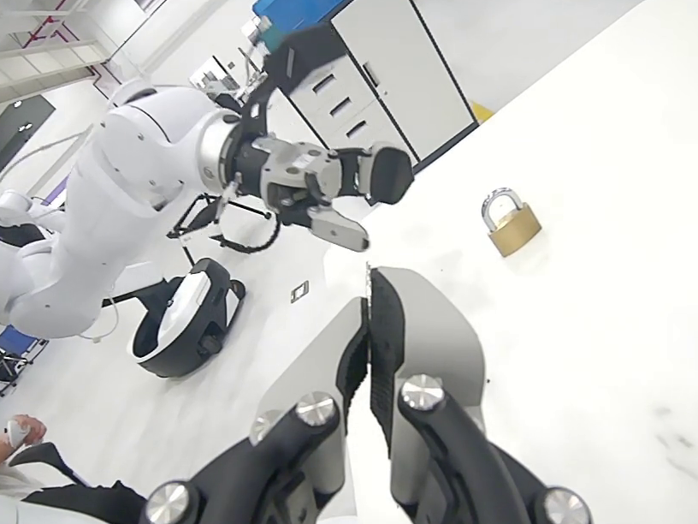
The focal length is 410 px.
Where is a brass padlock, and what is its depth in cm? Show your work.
Location: (517, 227)
Edge pixels: (489, 232), (526, 206)
Size in the image = sqrt((526 - 489)^2 + (232 - 206)^2) = 45 px
True size ≈ 3.9 cm
Depth = focal length * true size / size in the image = 410 * 3.9 / 45 = 35.5 cm
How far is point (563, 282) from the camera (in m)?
0.32
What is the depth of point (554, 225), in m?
0.37
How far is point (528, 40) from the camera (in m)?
2.57
